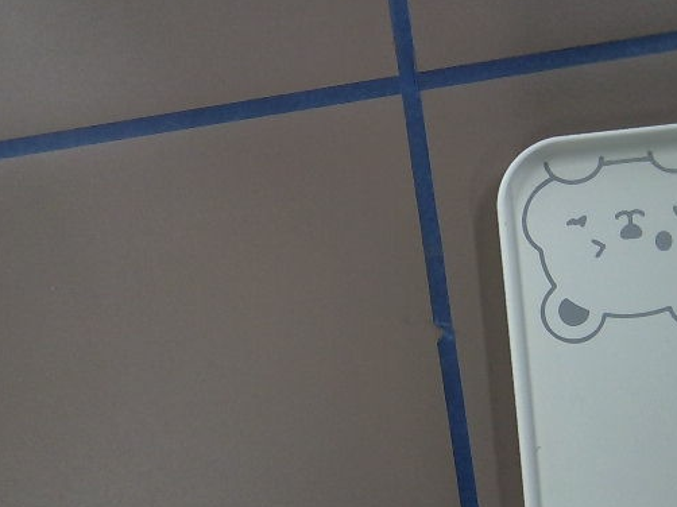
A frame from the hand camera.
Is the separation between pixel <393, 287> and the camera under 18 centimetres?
no
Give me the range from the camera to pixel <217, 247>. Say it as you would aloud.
thirty-five centimetres
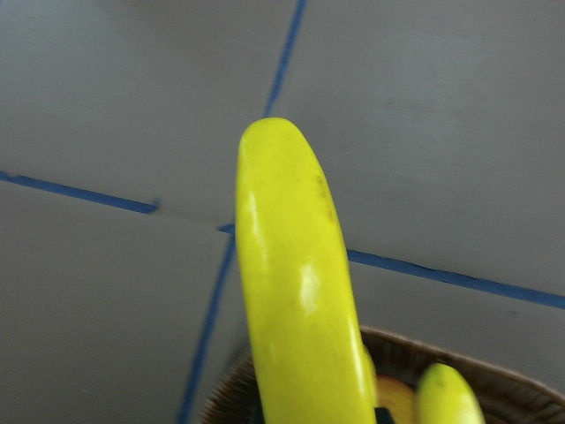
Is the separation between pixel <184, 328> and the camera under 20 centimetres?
no
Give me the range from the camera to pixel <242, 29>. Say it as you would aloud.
forty-six centimetres
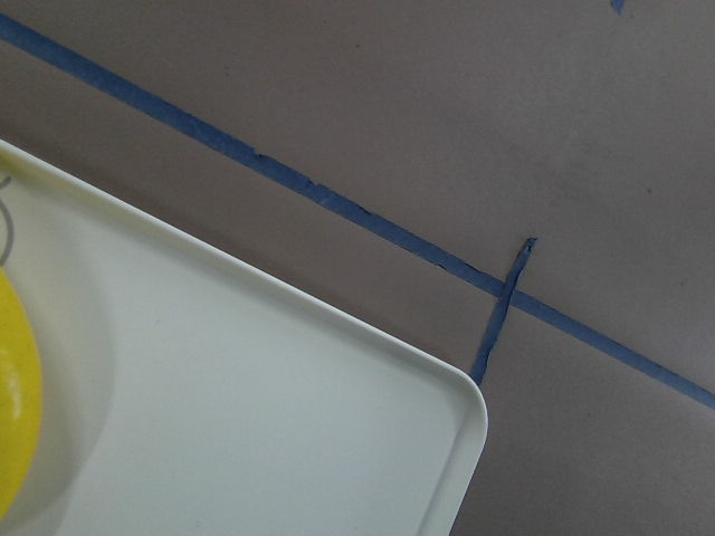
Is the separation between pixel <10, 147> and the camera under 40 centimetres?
yes
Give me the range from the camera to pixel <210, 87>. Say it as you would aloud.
twenty-five centimetres
